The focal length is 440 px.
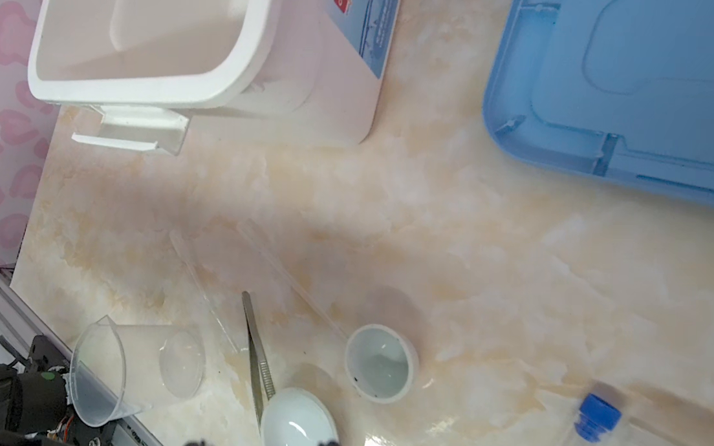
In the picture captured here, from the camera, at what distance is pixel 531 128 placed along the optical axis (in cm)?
30.1

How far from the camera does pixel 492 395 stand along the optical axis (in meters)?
0.289

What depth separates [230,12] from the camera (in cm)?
43.2

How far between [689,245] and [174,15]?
0.401 meters

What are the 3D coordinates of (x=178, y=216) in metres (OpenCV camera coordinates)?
(-0.189, -0.006, 0.430)

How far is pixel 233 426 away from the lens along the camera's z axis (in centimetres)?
36.4

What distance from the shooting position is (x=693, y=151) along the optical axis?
265mm

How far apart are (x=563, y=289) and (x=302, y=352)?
18.0 cm

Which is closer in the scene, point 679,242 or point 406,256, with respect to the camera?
point 679,242

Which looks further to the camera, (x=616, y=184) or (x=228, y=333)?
(x=228, y=333)

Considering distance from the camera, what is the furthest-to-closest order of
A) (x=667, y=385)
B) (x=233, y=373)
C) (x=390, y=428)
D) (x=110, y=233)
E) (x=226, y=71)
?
(x=110, y=233)
(x=233, y=373)
(x=390, y=428)
(x=667, y=385)
(x=226, y=71)

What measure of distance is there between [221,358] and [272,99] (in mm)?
244

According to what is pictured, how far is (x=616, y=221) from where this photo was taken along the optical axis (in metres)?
0.278

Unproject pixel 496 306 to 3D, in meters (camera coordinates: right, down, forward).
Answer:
(0.080, 0.048, 0.296)

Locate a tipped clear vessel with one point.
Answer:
(130, 366)

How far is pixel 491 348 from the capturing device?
0.293 metres

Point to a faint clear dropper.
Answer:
(286, 266)

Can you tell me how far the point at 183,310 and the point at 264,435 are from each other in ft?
0.487

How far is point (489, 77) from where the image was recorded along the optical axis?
299 millimetres
